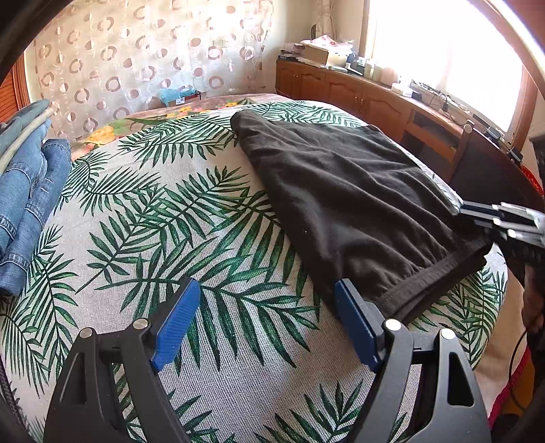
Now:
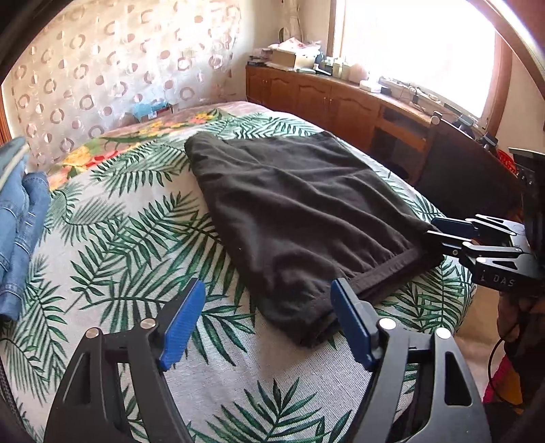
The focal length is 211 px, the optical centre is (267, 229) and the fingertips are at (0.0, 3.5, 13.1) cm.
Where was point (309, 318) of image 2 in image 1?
[385, 312]
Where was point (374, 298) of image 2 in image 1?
[433, 295]
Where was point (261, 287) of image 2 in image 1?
[329, 276]
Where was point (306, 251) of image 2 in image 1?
[376, 241]
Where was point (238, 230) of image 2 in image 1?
[302, 211]
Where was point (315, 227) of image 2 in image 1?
[378, 217]
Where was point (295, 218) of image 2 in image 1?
[359, 206]
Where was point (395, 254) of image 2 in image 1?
[450, 252]
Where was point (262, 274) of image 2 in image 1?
[332, 262]
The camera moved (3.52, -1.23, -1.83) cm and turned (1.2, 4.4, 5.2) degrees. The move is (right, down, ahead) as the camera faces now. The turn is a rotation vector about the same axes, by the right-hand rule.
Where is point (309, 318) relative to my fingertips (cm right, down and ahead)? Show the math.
Same point in image 1: (385, 312)
Lens distortion: too large to triangulate
Depth by eye: about 12.2 cm
Right of the camera: about 2.6 cm
Down from the camera: about 5.6 cm
From the fingertips = (right, down, depth) - fingertips = (2.6, 5.6, 12.2) - (0.0, 3.5, 13.1) = (2.6, 2.1, -0.9) cm
Is that point where the fingertips would close? maybe
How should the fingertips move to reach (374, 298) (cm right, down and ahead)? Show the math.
Same point in image 1: (433, 295)
Lens distortion: too large to triangulate
Depth by eye: about 14.1 cm
Right of the camera: about 8.2 cm
Down from the camera: about 5.2 cm
From the fingertips = (right, down, depth) - fingertips = (8.2, 5.2, 14.1) - (0.0, 3.5, 13.1) = (8.2, 1.7, 1.0) cm
Is that point where the fingertips would close? no
